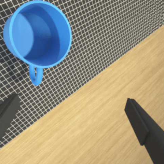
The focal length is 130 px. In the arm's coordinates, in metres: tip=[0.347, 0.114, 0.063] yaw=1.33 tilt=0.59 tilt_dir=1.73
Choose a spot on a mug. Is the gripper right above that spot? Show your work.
Mug: at (38, 36)
Where the gripper would land: (37, 76)
Gap right in the image ≈ 0.024 m
Gap up in the image ≈ 0.061 m
Image right, in the arm's axes = (cos(yaw), sin(yaw)) = (cos(1.33), sin(1.33)) = (0.238, 0.971)
Image up, in the arm's axes = (-sin(yaw), cos(yaw)) = (-0.971, 0.238)
Move = gap right * image right + gap up * image up = 0.024 * (0.238, 0.971) + 0.061 * (-0.971, 0.238) = (-0.054, 0.038) m
Target = tip + move = (0.347, 0.114) + (-0.054, 0.038) = (0.293, 0.152) m
Length of the move = sqrt((-0.054)^2 + 0.038^2) = 0.066 m
Lined up (within 0.02 m)? 0.066 >= 0.02, so no
